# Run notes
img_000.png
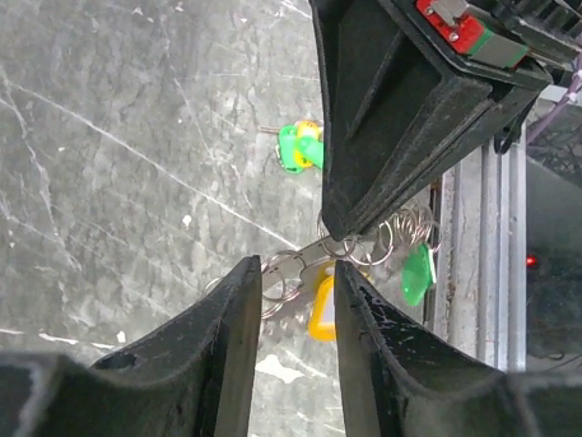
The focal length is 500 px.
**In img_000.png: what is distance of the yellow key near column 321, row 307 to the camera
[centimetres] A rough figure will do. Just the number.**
20

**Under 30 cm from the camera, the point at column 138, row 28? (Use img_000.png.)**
No.

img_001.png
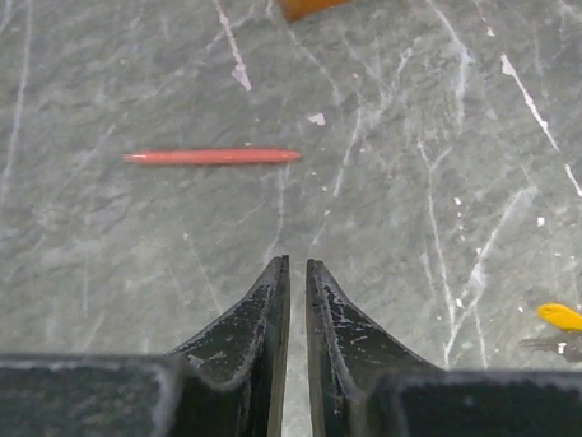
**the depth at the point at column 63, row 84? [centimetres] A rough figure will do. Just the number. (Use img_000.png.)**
47

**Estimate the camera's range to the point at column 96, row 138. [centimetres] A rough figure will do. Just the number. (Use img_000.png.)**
46

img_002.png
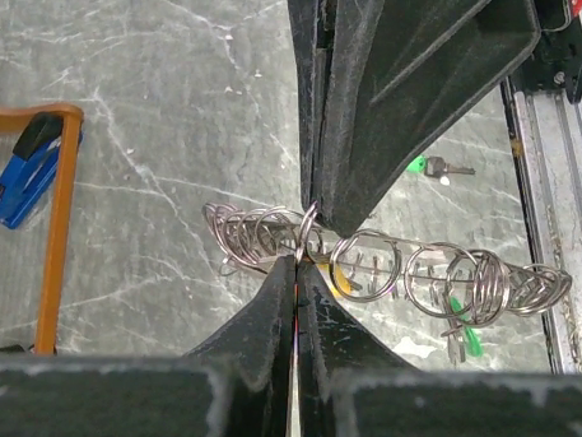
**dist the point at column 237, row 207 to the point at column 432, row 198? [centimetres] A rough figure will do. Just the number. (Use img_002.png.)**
22

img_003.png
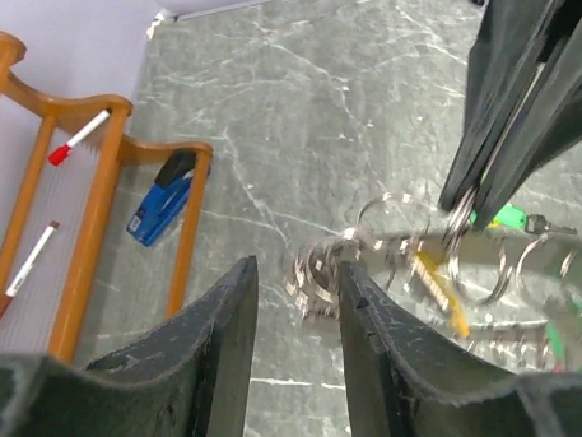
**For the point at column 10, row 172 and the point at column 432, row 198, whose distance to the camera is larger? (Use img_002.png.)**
point at column 10, row 172

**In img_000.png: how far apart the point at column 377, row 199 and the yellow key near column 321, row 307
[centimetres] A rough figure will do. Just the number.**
5

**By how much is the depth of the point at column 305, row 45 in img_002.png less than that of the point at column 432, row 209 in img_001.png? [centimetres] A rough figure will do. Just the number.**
28

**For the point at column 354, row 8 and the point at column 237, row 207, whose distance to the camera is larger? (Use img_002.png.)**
point at column 237, row 207

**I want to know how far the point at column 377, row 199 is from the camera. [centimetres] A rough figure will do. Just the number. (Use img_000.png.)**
17

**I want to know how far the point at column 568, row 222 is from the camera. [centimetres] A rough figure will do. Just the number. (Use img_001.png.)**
40

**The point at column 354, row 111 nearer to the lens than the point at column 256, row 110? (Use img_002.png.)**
Yes.

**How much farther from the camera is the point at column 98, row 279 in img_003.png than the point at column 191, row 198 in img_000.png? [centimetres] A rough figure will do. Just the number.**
31

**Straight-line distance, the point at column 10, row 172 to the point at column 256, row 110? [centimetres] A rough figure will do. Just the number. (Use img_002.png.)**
31

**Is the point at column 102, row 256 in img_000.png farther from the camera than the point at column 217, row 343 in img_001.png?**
Yes.

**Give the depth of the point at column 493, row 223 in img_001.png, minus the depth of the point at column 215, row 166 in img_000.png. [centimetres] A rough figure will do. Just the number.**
-6

